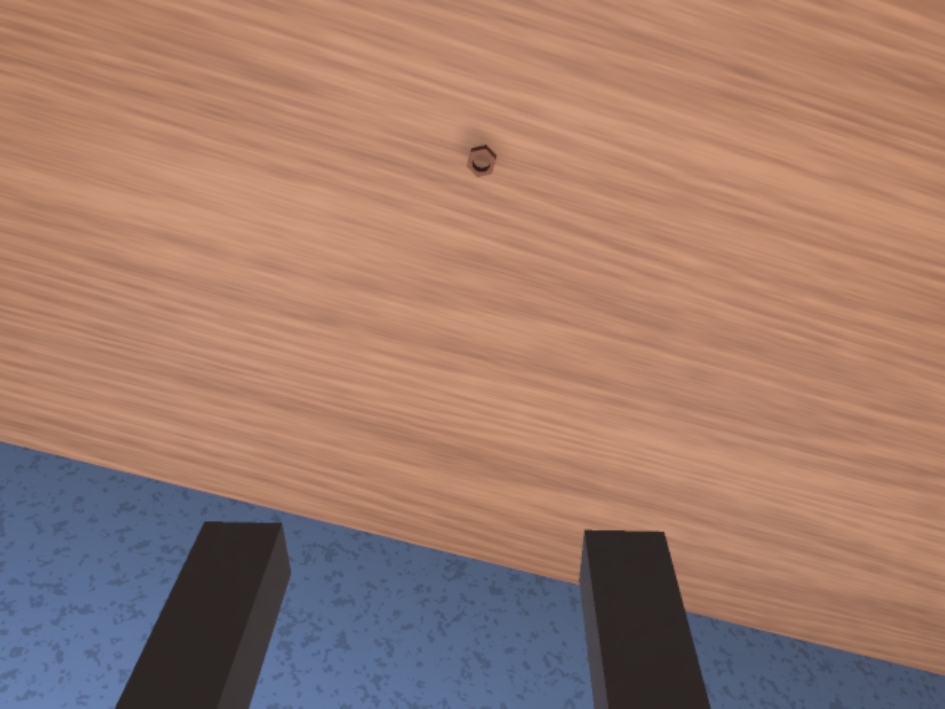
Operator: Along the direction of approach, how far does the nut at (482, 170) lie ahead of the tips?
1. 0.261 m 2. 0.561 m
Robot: 1. 0.261 m
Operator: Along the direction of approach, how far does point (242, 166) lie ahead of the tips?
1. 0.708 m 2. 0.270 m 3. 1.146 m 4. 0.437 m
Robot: 2. 0.270 m
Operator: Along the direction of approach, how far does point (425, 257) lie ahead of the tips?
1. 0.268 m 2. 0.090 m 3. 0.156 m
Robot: 1. 0.268 m
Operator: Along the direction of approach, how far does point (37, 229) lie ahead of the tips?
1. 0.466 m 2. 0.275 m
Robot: 2. 0.275 m
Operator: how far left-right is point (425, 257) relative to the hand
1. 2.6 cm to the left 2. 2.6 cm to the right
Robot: 1. 2.6 cm to the left
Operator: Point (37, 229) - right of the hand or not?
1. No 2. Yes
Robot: 1. No
